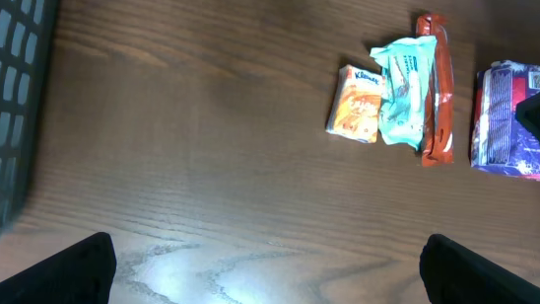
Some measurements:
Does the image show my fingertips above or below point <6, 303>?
above
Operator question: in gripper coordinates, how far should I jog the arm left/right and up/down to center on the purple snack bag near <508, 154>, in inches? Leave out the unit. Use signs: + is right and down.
(+10.2, +3.6)
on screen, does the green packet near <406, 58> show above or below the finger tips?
above
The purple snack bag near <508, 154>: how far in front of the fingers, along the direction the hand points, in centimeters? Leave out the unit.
22.8
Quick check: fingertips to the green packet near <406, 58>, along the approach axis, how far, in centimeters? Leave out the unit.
26.9
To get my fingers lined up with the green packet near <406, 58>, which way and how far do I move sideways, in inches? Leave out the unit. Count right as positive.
+5.8
